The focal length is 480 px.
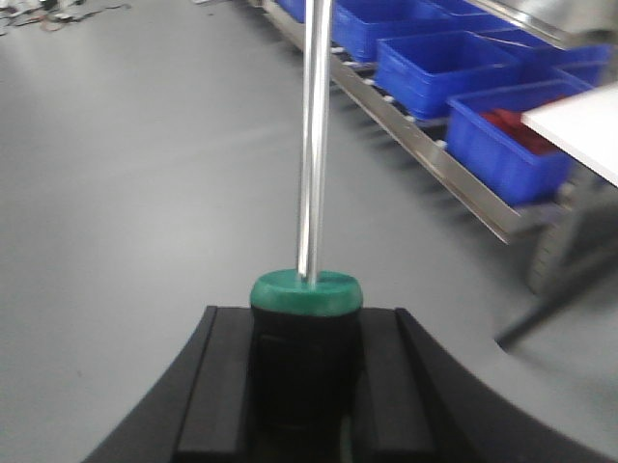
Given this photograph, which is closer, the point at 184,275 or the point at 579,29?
the point at 579,29

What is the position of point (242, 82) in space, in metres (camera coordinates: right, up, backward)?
(-0.347, 0.711, -2.545)

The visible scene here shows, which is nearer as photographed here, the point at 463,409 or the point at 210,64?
the point at 463,409

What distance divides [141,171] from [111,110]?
568mm

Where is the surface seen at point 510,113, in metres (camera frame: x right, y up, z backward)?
(0.608, 0.309, -1.445)

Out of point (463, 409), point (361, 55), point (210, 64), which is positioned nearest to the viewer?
point (463, 409)

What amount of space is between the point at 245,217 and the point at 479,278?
847mm

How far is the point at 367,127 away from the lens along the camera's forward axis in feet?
7.187

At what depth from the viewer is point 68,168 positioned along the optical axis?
2.064 metres

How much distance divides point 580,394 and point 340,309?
1.412 meters

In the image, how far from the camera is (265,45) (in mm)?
2876

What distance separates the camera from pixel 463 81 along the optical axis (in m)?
1.548

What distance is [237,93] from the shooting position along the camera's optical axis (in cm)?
247.0

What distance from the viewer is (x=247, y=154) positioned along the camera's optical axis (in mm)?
2074

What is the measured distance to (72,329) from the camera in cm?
147.2

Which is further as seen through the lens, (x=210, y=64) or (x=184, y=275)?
(x=210, y=64)

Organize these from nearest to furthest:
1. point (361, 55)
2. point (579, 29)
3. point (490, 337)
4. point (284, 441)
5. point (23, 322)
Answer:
point (284, 441) < point (579, 29) < point (490, 337) < point (23, 322) < point (361, 55)

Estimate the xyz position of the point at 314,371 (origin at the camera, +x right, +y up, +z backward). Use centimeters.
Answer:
(0.1, -3.3, -10.2)

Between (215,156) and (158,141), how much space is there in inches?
12.12

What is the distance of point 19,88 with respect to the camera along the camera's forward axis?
2.600 metres

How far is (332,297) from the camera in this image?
4.10 inches

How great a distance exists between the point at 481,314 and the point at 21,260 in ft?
5.087

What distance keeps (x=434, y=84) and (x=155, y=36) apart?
2.167 m
